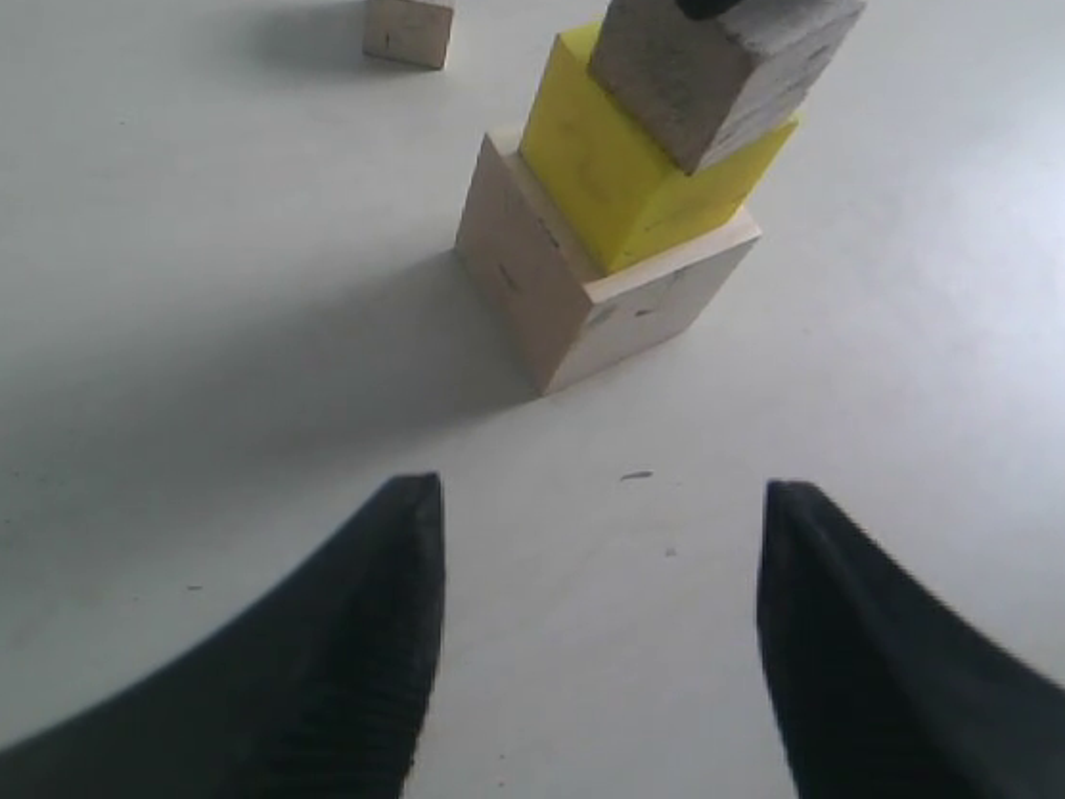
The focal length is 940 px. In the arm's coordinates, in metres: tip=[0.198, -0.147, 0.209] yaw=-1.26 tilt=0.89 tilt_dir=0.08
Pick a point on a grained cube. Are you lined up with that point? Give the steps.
Grained cube: pixel (707, 85)
Going straight down, the gripper lands at: (416, 715)
Offset right in the picture ≈ 0.046 m
Offset up in the picture ≈ 0.144 m
Picture right, in the arm's axes = (cos(yaw), sin(yaw)) = (cos(-1.26), sin(-1.26)) = (0.306, -0.952)
Picture up, in the arm's axes = (-sin(yaw), cos(yaw)) = (0.952, 0.306)
Move = offset right × picture right + offset up × picture up = 0.046 × (0.306, -0.952) + 0.144 × (0.952, 0.306) = (0.151, 0.000) m
New position = tip + move = (0.198, -0.147) + (0.151, 0.000) = (0.349, -0.147) m
Length of the move = √(0.151² + 0.000²) = 0.151 m
Lined up (within 0.02 m)? 0.151 ≥ 0.02, so no
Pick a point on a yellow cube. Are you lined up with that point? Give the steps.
Yellow cube: pixel (631, 204)
Going straight down, the gripper lands at: (416, 715)
Offset right in the picture ≈ 0.041 m
Offset up in the picture ≈ 0.139 m
Picture right, in the arm's axes = (cos(yaw), sin(yaw)) = (cos(-1.26), sin(-1.26)) = (0.306, -0.952)
Picture up, in the arm's axes = (-sin(yaw), cos(yaw)) = (0.952, 0.306)
Move = offset right × picture right + offset up × picture up = 0.041 × (0.306, -0.952) + 0.139 × (0.952, 0.306) = (0.145, 0.004) m
New position = tip + move = (0.198, -0.147) + (0.145, 0.004) = (0.343, -0.143) m
Length of the move = √(0.145² + 0.004²) = 0.145 m
Lined up (within 0.02 m)? 0.145 ≥ 0.02, so no
